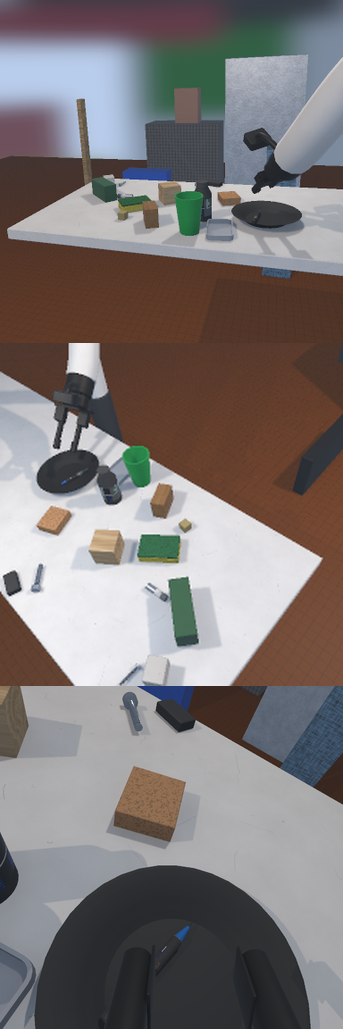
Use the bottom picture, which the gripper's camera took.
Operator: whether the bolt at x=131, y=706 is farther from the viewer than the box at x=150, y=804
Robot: yep
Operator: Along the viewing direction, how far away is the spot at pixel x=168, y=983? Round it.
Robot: ~19 cm
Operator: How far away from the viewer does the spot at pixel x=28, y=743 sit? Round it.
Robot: ~29 cm
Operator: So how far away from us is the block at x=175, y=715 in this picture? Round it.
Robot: ~36 cm
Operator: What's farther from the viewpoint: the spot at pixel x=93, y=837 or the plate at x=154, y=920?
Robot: the spot at pixel x=93, y=837
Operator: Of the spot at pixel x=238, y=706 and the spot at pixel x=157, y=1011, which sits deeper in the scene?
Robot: the spot at pixel x=238, y=706
